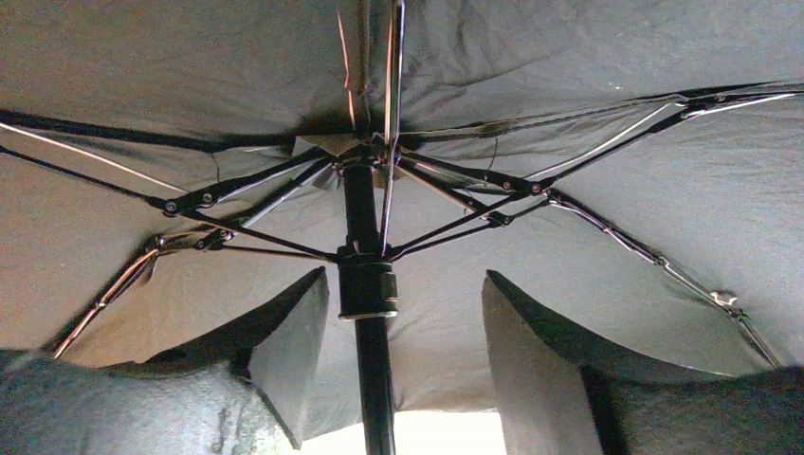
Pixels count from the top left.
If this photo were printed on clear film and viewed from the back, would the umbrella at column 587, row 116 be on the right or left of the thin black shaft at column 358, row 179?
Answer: left
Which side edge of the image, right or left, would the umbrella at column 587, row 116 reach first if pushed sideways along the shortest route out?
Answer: right
